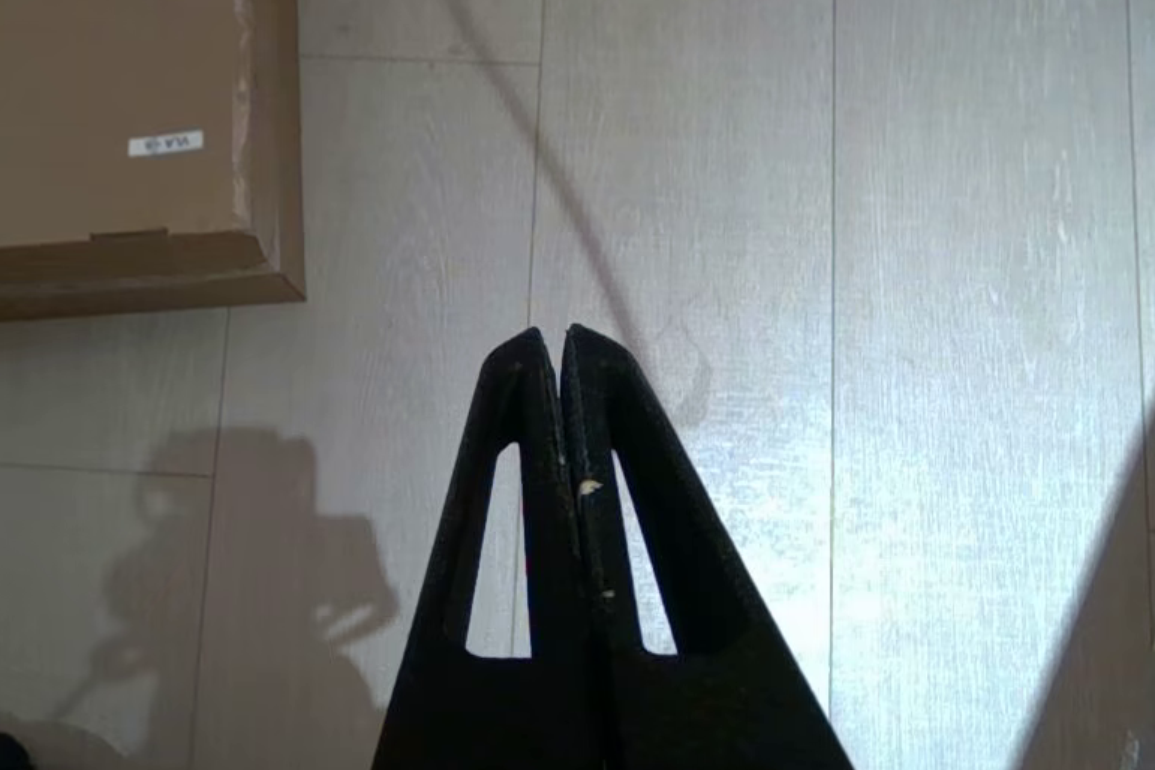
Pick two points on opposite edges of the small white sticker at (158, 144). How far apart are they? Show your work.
Physical span ≈ 4.1 cm
Endpoints: (127, 149), (203, 138)
Apparent span = sqrt((203 - 127)^2 + (149 - 138)^2) = 77 px
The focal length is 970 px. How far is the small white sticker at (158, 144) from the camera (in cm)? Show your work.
Depth = focal length * physical span / apparent span = 970 * 4.1 / 77 = 51.6 cm
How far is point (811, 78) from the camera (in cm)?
65.3
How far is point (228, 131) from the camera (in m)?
0.51
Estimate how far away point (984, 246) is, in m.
0.64
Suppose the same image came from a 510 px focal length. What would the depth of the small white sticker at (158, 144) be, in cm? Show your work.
Depth = focal length * physical span / apparent span = 510 * 4.1 / 77 = 27.2 cm
